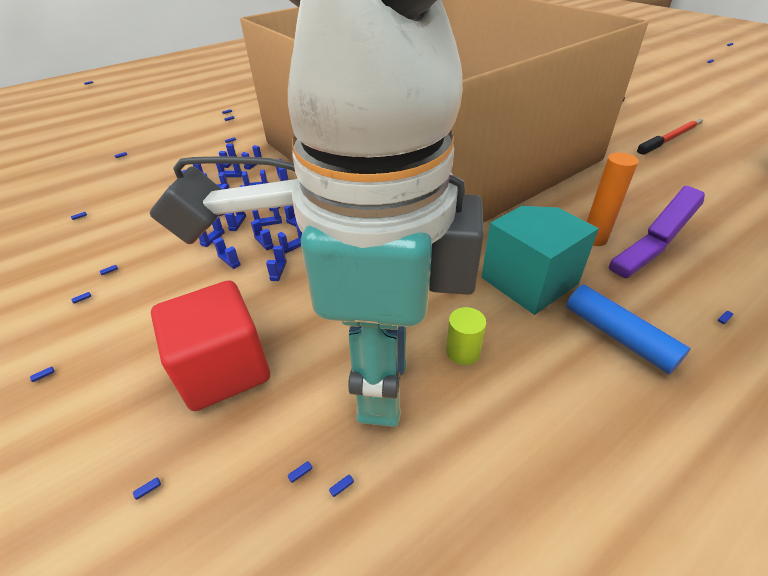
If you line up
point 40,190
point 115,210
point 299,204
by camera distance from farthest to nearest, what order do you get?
point 40,190, point 115,210, point 299,204

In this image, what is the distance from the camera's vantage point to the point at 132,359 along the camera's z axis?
0.320 meters

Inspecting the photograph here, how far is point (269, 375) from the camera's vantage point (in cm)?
29.9

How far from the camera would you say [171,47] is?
1.443m

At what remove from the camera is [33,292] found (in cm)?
37.6

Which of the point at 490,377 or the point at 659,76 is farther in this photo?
the point at 659,76

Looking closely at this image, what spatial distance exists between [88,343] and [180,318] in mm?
115

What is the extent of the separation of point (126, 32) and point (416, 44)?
5.285 feet

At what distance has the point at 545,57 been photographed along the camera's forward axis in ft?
1.163

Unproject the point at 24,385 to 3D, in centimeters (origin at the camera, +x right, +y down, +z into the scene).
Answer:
(-24.5, 6.7, 30.6)

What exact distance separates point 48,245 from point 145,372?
213mm

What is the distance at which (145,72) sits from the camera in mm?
796

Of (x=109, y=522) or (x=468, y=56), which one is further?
(x=468, y=56)

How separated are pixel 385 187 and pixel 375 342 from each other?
8.4 centimetres

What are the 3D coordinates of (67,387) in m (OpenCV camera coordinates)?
(-0.214, 0.067, 0.304)

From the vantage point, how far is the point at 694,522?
23.1cm

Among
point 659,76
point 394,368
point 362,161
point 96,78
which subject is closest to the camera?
point 362,161

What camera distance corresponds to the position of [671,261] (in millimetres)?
381

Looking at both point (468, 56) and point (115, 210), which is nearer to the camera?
point (115, 210)

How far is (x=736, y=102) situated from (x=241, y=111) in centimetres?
69.6

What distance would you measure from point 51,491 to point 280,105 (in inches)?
15.69

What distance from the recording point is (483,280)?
0.370m

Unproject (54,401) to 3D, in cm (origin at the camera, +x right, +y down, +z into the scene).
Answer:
(-21.7, 7.5, 29.6)
